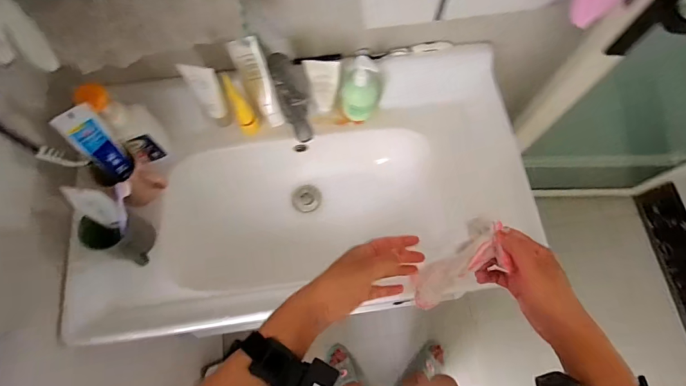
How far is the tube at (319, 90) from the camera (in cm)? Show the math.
Edge pixels: (321, 60), (321, 114)
Physical size: about 10.1 cm
Apparent size = 114 - 60 = 54 px
Focal length: about 370 px
Distance from the camera = focal length * physical size / apparent size = 370 * 10.1 / 54 = 69.2 cm
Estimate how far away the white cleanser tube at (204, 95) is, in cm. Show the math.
Edge pixels: (186, 64), (227, 125)
Physical size: about 13.4 cm
Apparent size = sqrt((227 - 186)^2 + (125 - 64)^2) = 73 px
Distance from the camera = focal length * physical size / apparent size = 370 * 13.4 / 73 = 67.9 cm
